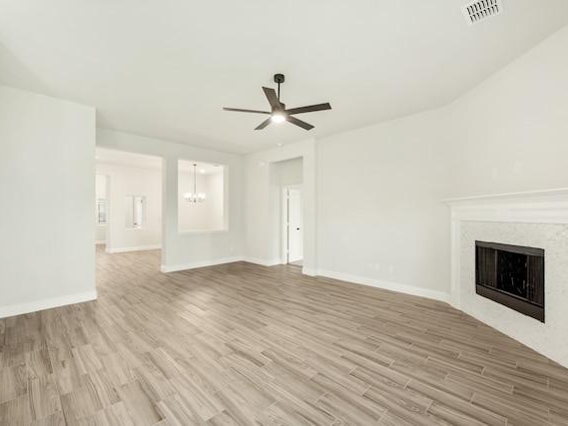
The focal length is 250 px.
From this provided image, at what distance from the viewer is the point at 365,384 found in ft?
6.81

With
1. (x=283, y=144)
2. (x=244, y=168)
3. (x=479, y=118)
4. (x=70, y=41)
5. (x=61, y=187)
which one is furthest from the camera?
(x=244, y=168)

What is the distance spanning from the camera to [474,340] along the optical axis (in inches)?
109

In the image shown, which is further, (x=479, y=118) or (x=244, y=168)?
(x=244, y=168)

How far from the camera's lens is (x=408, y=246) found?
14.6 ft

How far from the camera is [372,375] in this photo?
219 cm

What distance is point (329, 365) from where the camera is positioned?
2347 millimetres

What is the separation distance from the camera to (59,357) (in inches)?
101

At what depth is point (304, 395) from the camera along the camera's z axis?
197 cm

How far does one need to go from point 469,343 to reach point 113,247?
1056 cm

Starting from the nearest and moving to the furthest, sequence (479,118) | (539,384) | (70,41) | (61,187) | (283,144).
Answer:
(539,384), (70,41), (479,118), (61,187), (283,144)

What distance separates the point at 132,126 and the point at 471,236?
627cm

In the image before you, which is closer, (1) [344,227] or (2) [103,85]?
(2) [103,85]

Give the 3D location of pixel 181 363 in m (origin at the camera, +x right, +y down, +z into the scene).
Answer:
(-0.97, 1.43, 2.43)

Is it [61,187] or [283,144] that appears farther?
[283,144]

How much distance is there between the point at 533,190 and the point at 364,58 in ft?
7.69

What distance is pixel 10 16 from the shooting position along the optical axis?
233cm

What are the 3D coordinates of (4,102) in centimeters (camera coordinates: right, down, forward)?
(-381, -151, 360)

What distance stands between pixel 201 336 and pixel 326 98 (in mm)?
3614

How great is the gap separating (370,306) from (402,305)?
51 cm

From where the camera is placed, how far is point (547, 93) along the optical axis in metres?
2.51

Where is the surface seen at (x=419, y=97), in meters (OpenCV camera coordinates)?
(2.03, -1.72, 3.69)

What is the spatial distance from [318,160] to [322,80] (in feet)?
8.78
